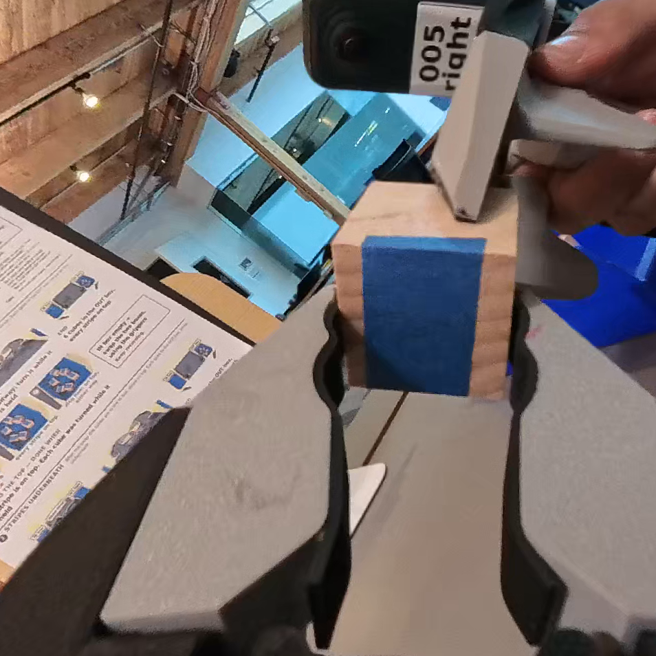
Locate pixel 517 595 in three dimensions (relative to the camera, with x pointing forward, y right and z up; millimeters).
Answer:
(71, 27, -37)

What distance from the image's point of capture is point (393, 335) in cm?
12.4

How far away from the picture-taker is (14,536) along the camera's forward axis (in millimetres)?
542

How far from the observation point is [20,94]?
179.51 inches

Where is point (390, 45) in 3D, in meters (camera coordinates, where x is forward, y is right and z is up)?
(0.242, 0.032, 0.122)

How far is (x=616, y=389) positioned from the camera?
8.9cm

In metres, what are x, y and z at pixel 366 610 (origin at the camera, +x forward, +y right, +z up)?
(0.474, 0.041, -0.247)

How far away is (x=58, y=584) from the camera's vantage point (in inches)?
2.84

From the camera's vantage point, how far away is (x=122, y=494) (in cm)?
8.4

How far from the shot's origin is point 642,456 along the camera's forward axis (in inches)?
2.97

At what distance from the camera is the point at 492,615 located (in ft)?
1.10

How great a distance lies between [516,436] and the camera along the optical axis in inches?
3.38
